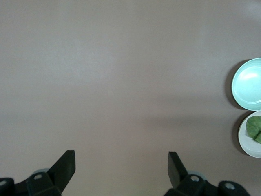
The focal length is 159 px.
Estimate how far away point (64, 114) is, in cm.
62.4
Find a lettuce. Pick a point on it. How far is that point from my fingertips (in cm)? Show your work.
Where the fingertips would meet: pixel (121, 159), depth ~ 16.4 cm
Lettuce: pixel (255, 127), depth ~ 61.3 cm
Ahead = object depth - fingertip depth = 61.3 - 16.4 = 44.9 cm
Right of the fingertips ~ 49.3 cm
Down from the fingertips ~ 4.7 cm
Straight-line distance = sqrt(ahead**2 + right**2 + down**2) = sqrt(44.9**2 + 49.3**2 + 4.7**2) = 66.8 cm
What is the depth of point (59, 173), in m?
0.120
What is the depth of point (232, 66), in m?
0.603
